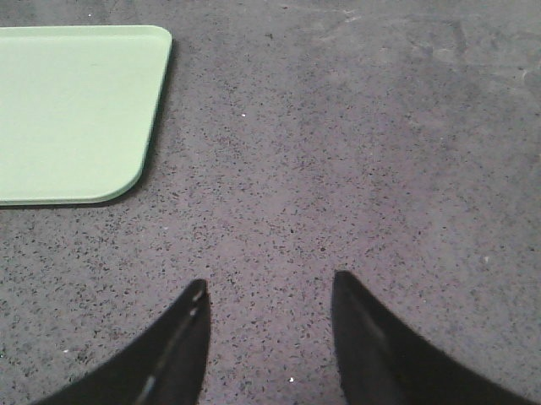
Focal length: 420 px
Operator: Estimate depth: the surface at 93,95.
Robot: That's 41.6 cm.
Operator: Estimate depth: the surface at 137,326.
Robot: That's 26.2 cm.
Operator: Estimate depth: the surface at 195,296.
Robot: That's 10.0 cm.
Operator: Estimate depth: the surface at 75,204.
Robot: That's 32.8 cm.
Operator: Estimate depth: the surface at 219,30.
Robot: That's 51.0 cm.
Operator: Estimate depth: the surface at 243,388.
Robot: That's 23.7 cm.
